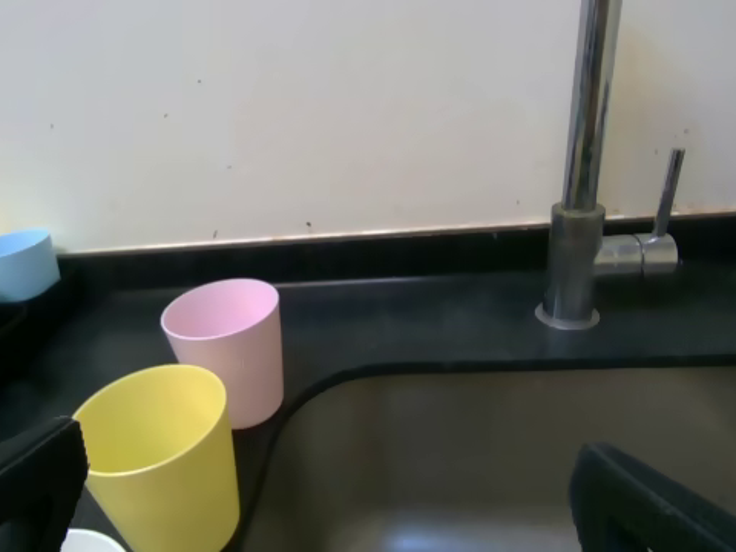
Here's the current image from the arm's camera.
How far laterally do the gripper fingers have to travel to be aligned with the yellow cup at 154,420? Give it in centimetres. 9.5 cm to the left
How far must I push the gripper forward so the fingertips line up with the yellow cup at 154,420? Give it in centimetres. 12.4 cm
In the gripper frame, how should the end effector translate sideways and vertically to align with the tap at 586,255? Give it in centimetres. 18.6 cm to the right, then 8.4 cm down
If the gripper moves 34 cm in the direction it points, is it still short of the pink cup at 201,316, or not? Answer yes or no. no
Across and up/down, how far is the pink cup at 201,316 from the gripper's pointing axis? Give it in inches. 3.6 in to the left, then 4.4 in down
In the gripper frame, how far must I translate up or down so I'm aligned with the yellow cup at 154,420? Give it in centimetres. 11.8 cm down
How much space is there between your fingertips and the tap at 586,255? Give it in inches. 13.1 in
